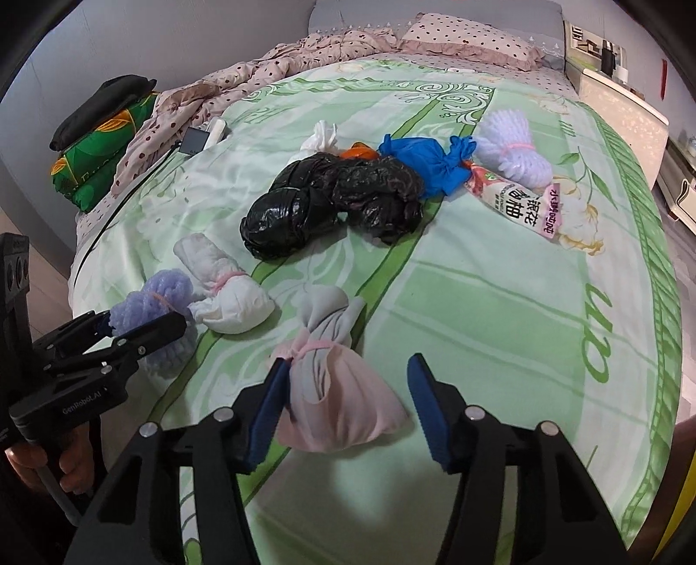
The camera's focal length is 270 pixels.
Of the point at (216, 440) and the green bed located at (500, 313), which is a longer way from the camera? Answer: the green bed located at (500, 313)
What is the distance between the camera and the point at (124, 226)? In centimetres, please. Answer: Looks like 26.9 cm.
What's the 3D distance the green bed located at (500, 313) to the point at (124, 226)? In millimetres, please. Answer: About 438 mm.
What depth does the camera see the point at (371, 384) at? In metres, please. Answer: It's roughly 0.103 m from the lens.
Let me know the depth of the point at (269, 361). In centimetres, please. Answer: Close to 14.6 cm.
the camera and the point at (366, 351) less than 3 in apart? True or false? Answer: false
